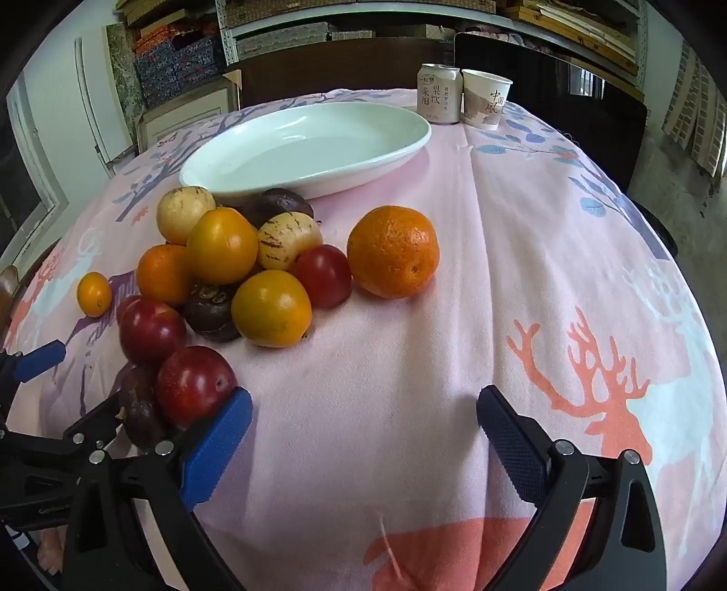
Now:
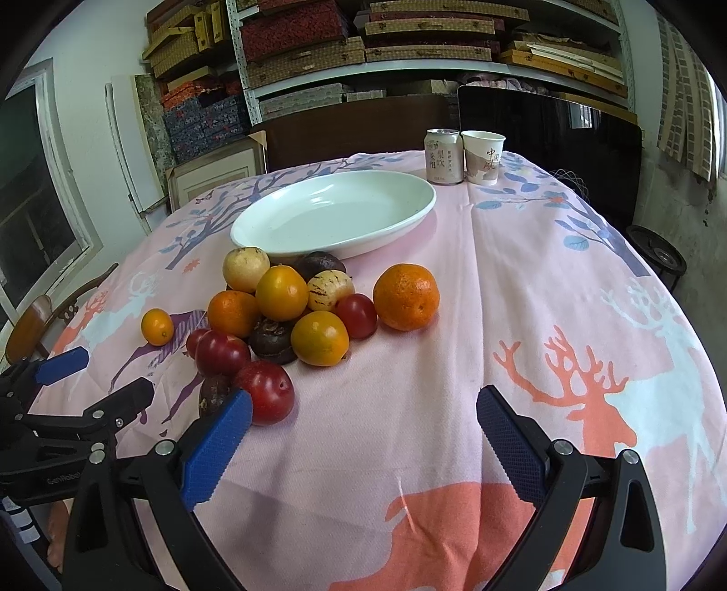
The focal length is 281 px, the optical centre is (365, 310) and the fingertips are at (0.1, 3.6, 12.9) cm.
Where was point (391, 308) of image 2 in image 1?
[372, 268]
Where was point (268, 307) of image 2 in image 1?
[202, 265]
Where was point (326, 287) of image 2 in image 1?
[282, 236]
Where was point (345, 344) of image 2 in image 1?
[306, 317]
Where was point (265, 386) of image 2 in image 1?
[196, 387]
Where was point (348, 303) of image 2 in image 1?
[312, 258]
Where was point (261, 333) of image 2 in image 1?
[196, 300]
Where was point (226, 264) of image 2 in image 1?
[159, 210]
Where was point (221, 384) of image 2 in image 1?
[142, 385]
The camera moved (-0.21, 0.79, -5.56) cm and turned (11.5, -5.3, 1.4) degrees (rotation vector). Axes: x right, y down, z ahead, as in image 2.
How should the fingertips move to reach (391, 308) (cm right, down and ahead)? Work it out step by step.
In image 1: (372, 268)
Lens distortion: small
Corrected for the turn = (372, 268) rotated by (-11.5, 5.3, -1.4) degrees = (398, 324)
Shift in y = 324 - 308 = 16 px
Pixels from centre = 324 - 310 = 14 px
Depth = (focal length × move down - pixels from centre × move ahead) / shift = (281 × 0.79 - 14 × (-5.56)) / 16 = (221.99 - (-77.84)) / 16 = 299.83 / 16 = 18.7 cm
Right of the camera = (x - centre x) × depth / focal length = (391 - 365) × 18.7 / 281 = 1.7 cm
Down from the camera = (y - centre y) × depth / focal length = (308 - 310) × 18.7 / 281 = -0.1 cm
From the fingertips = (right, down, depth) - fingertips = (1.7, -0.1, 18.7) - (0.1, 3.6, 12.9) = (1.6, -3.7, 5.8) cm
Between the fingers? no
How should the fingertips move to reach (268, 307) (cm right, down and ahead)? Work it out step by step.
In image 1: (202, 265)
Lens distortion: too large to triangulate
Depth by eye ≈ 18.2 cm
Right of the camera ≈ -6.6 cm
Down from the camera ≈ -0.2 cm
From the fingertips = (right, down, depth) - fingertips = (-6.6, -0.2, 18.2) - (0.1, 3.6, 12.9) = (-6.7, -3.8, 5.3) cm
Between the fingers? no
